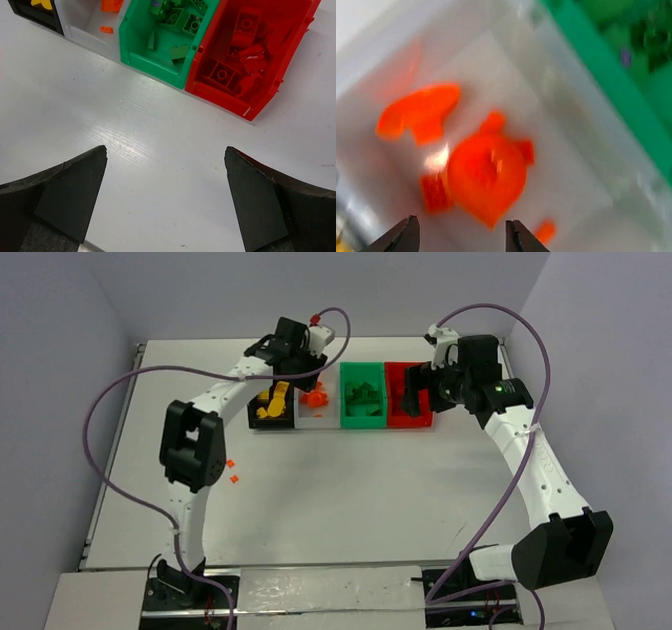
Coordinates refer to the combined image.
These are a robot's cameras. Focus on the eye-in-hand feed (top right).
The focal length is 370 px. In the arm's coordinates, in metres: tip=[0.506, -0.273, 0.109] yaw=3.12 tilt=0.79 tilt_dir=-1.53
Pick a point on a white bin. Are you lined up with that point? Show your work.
White bin: pixel (581, 188)
Where the gripper would land if lowered vertically: (473, 199)
Offset right in the image ≈ 0.067 m
Offset up in the image ≈ 0.005 m
Image right, in the arm's axes = (cos(yaw), sin(yaw)) = (cos(3.12), sin(3.12)) = (-1.000, 0.022)
Image up, in the arm's axes = (-sin(yaw), cos(yaw)) = (-0.022, -1.000)
Move = offset right · image right + offset up · image up = 0.067 · (-1.000, 0.022) + 0.005 · (-0.022, -1.000) = (-0.067, -0.004) m
New position = tip + move = (0.506, -0.273) + (-0.067, -0.004) = (0.439, -0.277) m
Length of the move = √((-0.067)² + (-0.004)²) = 0.067 m
Lined up (within 0.02 m)? 0.067 ≥ 0.02, so no
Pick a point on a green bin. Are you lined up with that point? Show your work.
Green bin: pixel (620, 92)
Where the gripper would land if lowered vertically: (473, 199)
Offset right in the image ≈ 0.064 m
Offset up in the image ≈ 0.053 m
Image right, in the arm's axes = (cos(yaw), sin(yaw)) = (cos(3.12), sin(3.12)) = (-1.000, 0.022)
Image up, in the arm's axes = (-sin(yaw), cos(yaw)) = (-0.022, -1.000)
Move = offset right · image right + offset up · image up = 0.064 · (-1.000, 0.022) + 0.053 · (-0.022, -1.000) = (-0.065, -0.052) m
New position = tip + move = (0.506, -0.273) + (-0.065, -0.052) = (0.441, -0.325) m
Length of the move = √((-0.065)² + (-0.052)²) = 0.083 m
Lined up (within 0.02 m)? 0.083 ≥ 0.02, so no
